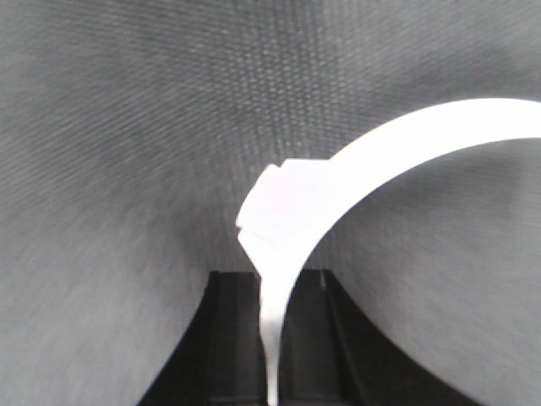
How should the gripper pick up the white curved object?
Close the fingers gently across its narrow part, then lift slowly so it doesn't twist or slip.
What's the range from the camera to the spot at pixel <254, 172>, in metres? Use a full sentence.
The spot at pixel <254, 172> has a depth from the camera of 0.119 meters.
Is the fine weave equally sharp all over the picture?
No, it's blurry in places
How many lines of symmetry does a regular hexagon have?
Six
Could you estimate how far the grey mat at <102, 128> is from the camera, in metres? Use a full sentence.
The camera sees the grey mat at <102, 128> at a depth of 0.113 meters.
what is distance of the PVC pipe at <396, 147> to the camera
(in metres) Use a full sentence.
From the lens, the PVC pipe at <396, 147> is about 0.105 meters away.
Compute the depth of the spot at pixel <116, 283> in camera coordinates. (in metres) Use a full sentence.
The spot at pixel <116, 283> appears at a camera distance of 0.125 meters.
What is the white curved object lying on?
A dark grey fabric surface
